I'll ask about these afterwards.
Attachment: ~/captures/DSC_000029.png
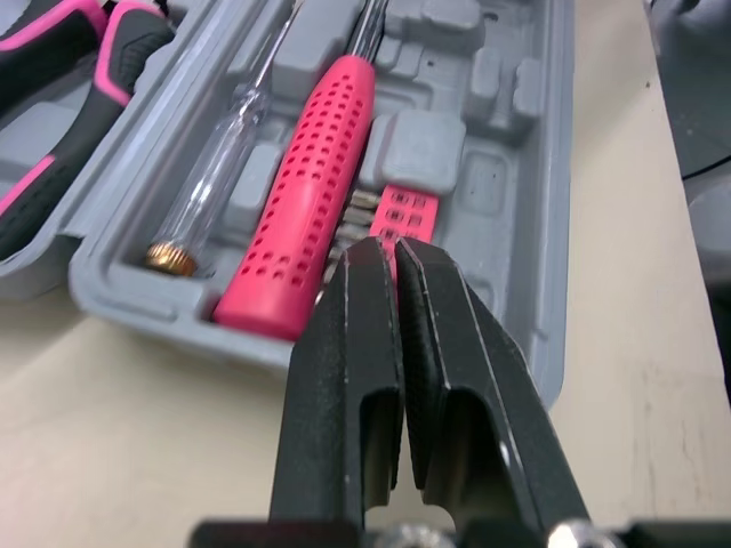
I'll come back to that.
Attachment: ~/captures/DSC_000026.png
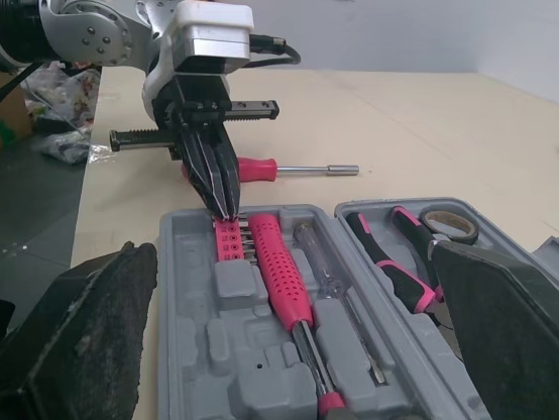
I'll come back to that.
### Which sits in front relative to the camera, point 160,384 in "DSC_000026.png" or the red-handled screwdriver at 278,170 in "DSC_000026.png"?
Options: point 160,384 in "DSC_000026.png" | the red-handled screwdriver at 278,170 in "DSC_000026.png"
point 160,384 in "DSC_000026.png"

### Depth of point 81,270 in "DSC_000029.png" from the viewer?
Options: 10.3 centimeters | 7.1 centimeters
10.3 centimeters

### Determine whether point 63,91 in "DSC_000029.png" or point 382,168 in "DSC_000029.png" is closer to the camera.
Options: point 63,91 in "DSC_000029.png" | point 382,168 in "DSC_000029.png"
point 382,168 in "DSC_000029.png"

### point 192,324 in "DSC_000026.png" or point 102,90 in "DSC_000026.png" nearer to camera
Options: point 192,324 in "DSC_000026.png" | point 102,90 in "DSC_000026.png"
point 192,324 in "DSC_000026.png"

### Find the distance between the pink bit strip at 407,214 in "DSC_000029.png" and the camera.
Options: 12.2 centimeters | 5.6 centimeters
12.2 centimeters

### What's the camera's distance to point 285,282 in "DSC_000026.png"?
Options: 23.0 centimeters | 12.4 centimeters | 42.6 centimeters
23.0 centimeters

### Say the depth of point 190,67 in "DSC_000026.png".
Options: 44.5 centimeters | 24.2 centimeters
24.2 centimeters

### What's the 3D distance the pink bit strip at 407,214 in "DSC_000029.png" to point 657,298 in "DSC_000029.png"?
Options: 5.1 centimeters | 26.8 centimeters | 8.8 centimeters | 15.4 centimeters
8.8 centimeters

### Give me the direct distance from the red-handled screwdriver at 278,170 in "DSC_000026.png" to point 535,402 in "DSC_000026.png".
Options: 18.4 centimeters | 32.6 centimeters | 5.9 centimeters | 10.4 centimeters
32.6 centimeters

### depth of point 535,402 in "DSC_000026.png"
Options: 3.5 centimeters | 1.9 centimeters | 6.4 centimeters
6.4 centimeters

